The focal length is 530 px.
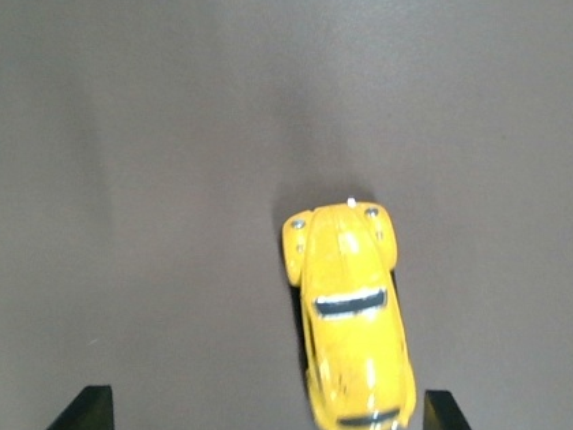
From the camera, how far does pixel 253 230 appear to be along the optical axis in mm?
239

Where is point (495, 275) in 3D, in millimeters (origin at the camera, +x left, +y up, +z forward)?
(-97, -28, 239)

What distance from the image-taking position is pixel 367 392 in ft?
0.68

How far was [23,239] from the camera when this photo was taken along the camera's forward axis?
9.44 inches

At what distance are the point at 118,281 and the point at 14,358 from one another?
0.196 ft

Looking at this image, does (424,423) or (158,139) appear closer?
(424,423)

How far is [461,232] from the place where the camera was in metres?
0.24

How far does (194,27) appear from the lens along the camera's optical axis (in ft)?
0.76

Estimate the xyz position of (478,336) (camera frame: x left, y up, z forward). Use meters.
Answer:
(-0.089, -0.056, 0.242)

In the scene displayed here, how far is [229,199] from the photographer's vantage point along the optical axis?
0.24 meters

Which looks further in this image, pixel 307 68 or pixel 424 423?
pixel 307 68

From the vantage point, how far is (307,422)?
247mm

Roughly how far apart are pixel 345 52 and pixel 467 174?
0.08 metres

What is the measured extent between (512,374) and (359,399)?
0.09 m

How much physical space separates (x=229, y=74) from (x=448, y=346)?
0.520 ft

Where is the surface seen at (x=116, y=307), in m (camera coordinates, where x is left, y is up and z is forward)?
(0.077, -0.042, 0.242)

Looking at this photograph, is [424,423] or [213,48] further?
[213,48]

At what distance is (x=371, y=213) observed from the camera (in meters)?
0.22

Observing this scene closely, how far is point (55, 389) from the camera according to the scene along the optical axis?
0.806 ft

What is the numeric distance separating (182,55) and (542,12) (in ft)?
0.53

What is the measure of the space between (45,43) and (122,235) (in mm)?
90
